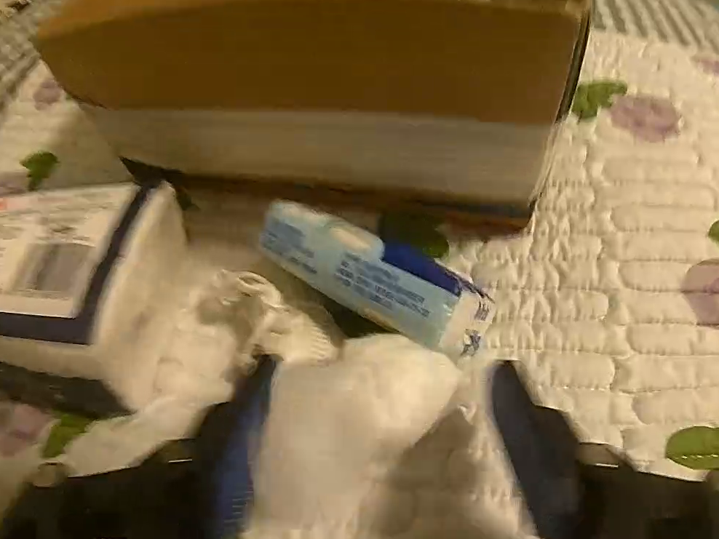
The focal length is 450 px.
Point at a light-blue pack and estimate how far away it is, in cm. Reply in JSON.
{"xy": [380, 286], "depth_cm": 13.1}
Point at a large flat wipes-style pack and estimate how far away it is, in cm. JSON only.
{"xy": [46, 286], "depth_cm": 11.3}
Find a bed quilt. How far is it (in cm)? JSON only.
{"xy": [715, 213], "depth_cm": 17.5}
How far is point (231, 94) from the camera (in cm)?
14.5
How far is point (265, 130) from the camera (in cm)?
15.9
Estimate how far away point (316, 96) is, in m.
0.140
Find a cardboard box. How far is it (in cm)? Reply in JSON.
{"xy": [315, 53], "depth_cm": 12.5}
